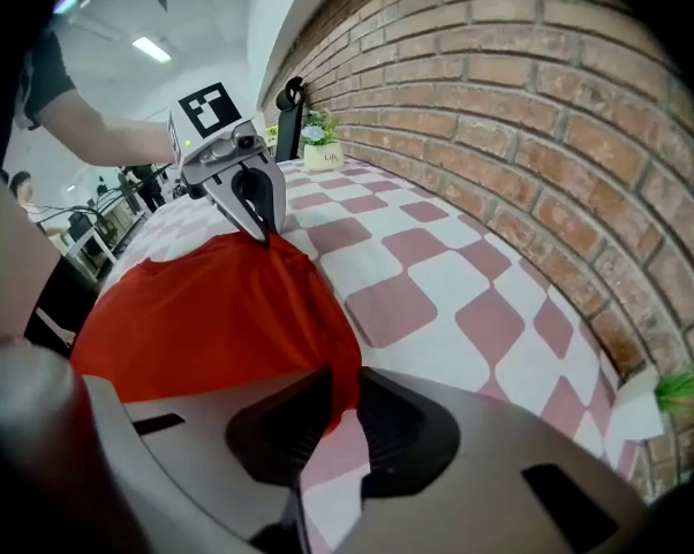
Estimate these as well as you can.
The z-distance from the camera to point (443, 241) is 24 centimeters.
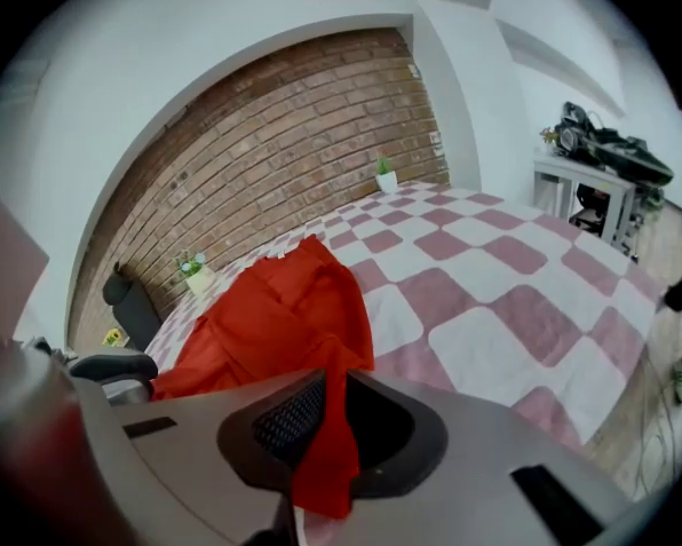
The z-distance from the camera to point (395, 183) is 61 centimeters.
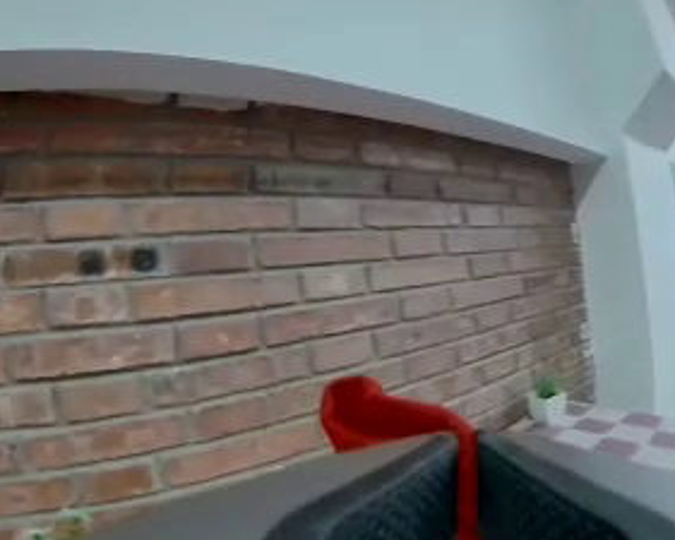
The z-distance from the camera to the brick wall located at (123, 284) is 50 centimeters.
